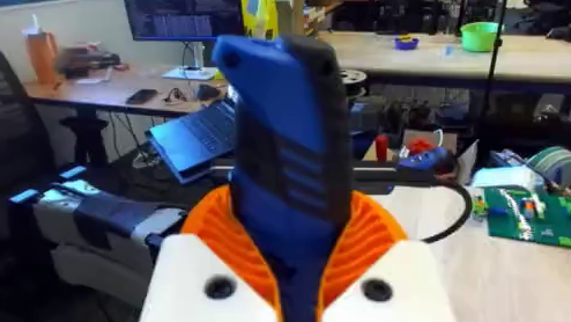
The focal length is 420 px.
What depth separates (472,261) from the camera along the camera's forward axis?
64.1 centimetres

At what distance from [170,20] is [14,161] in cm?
102.3

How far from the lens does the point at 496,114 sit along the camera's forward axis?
96.63 inches

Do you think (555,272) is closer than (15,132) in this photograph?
Yes

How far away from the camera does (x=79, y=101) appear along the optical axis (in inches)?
75.81

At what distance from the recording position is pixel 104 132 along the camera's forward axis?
3.04 m

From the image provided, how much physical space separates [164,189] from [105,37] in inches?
46.05

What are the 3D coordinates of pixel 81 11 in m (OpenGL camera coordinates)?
(-1.355, 0.993, -2.851)

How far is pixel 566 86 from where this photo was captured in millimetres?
2043

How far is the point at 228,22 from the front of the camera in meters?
2.09

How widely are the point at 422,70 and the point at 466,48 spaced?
1.778ft

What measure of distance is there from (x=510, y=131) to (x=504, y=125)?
44 mm

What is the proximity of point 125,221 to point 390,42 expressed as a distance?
2816mm

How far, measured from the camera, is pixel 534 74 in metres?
2.10

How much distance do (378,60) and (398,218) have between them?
6.271ft

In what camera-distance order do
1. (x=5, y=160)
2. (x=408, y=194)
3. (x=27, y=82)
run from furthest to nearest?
1. (x=27, y=82)
2. (x=5, y=160)
3. (x=408, y=194)

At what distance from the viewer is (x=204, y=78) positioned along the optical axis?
2155 millimetres

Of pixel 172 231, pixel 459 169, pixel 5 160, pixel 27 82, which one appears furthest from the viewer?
pixel 27 82

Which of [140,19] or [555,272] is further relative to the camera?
[140,19]

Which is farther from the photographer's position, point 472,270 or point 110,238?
point 472,270

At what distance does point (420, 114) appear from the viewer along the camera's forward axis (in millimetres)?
2971

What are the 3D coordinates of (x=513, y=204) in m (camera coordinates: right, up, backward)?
(0.417, -0.080, -0.765)

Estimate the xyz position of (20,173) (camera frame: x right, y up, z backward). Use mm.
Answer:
(-1262, -59, -2001)
